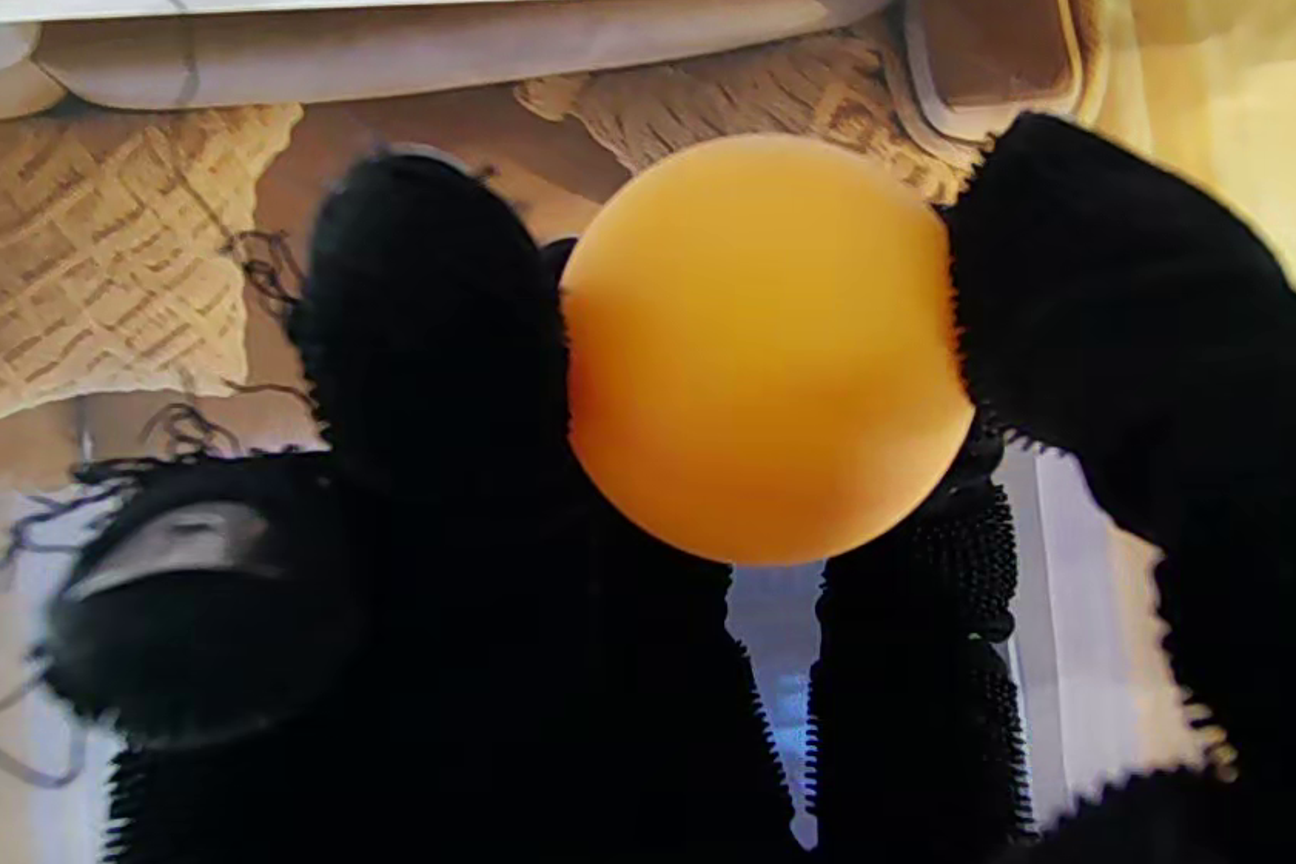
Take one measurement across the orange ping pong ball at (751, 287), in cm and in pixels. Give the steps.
Actual size ≈ 4.9 cm
Edge pixels: (729, 138), (792, 564)
Apparent size = √((792 - 729)² + (564 - 138)²) = 431 px
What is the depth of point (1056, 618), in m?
0.47
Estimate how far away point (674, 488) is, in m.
0.09
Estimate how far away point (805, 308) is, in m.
0.09
